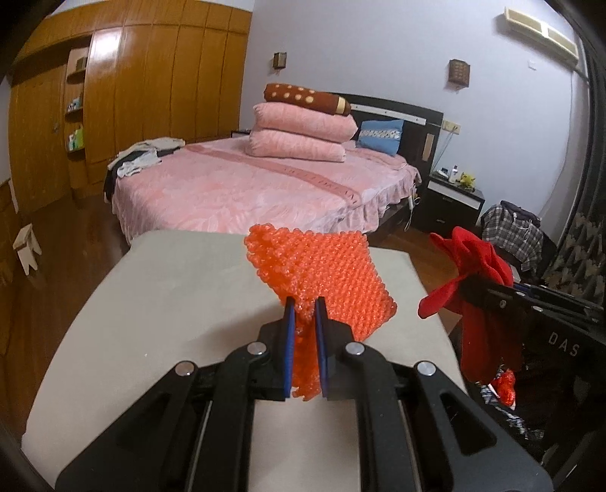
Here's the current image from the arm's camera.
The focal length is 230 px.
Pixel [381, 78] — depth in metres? 1.752 metres
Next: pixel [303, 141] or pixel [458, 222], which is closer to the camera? Pixel [303, 141]
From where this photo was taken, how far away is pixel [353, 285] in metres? 0.160 metres
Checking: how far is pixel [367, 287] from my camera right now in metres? 0.168 metres
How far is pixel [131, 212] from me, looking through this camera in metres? 0.822 metres
